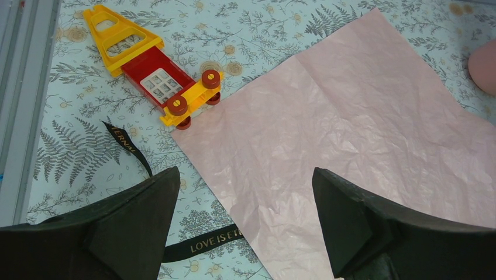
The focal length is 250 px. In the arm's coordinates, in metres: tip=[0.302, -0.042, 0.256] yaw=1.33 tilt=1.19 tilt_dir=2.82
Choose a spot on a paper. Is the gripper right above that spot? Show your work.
Paper: at (352, 112)
Going straight down, the gripper lands at: (214, 204)
Offset right in the image ~ 0.248 m
Offset up in the image ~ 0.169 m
Image right, in the arm's axes = (cos(yaw), sin(yaw)) = (cos(1.33), sin(1.33)) = (0.238, 0.971)
Image up, in the arm's axes = (-sin(yaw), cos(yaw)) = (-0.971, 0.238)
Move = offset right * image right + offset up * image up = 0.248 * (0.238, 0.971) + 0.169 * (-0.971, 0.238) = (-0.105, 0.281) m
Target = tip + move = (0.302, -0.042) + (-0.105, 0.281) = (0.197, 0.239) m
Length of the move = sqrt((-0.105)**2 + 0.281**2) = 0.300 m
Lined up (within 0.02 m)? 0.300 >= 0.02, so no
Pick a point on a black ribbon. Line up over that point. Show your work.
Black ribbon: at (117, 132)
Going straight down, the gripper lands at: (214, 204)
Offset right in the image ~ -0.145 m
Offset up in the image ~ 0.098 m
Image right, in the arm's axes = (cos(yaw), sin(yaw)) = (cos(1.33), sin(1.33)) = (0.238, 0.971)
Image up, in the arm's axes = (-sin(yaw), cos(yaw)) = (-0.971, 0.238)
Move = offset right * image right + offset up * image up = -0.145 * (0.238, 0.971) + 0.098 * (-0.971, 0.238) = (-0.130, -0.117) m
Target = tip + move = (0.302, -0.042) + (-0.130, -0.117) = (0.172, -0.159) m
Length of the move = sqrt((-0.130)**2 + (-0.117)**2) = 0.175 m
Already lined up (within 0.02 m)? 0.175 >= 0.02, so no
